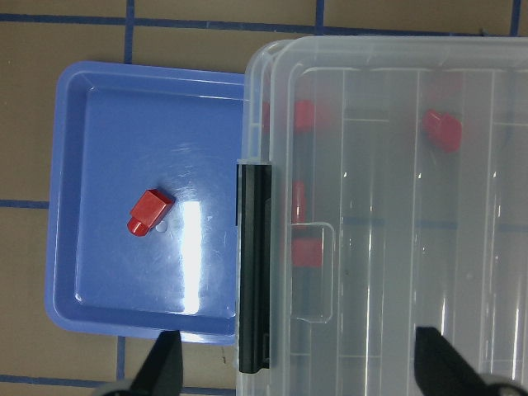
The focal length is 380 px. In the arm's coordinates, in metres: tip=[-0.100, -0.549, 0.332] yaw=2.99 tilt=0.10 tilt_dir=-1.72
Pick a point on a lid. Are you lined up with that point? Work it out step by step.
Lid: at (140, 128)
Where the gripper would land: (278, 240)
Gap right in the image ≈ -0.170 m
Gap up in the image ≈ 0.145 m
Image right, in the arm's axes = (cos(yaw), sin(yaw)) = (cos(2.99), sin(2.99)) = (-0.989, 0.151)
Image up, in the arm's axes = (-sin(yaw), cos(yaw)) = (-0.151, -0.989)
Move = gap right × image right + gap up × image up = -0.170 × (-0.989, 0.151) + 0.145 × (-0.151, -0.989) = (0.146, -0.169) m
Goal = tip + move = (-0.100, -0.549) + (0.146, -0.169) = (0.046, -0.718) m
Length of the move = √(0.146² + (-0.169)²) = 0.223 m
Lined up (within 0.02 m)? 0.223 ≥ 0.02, so no
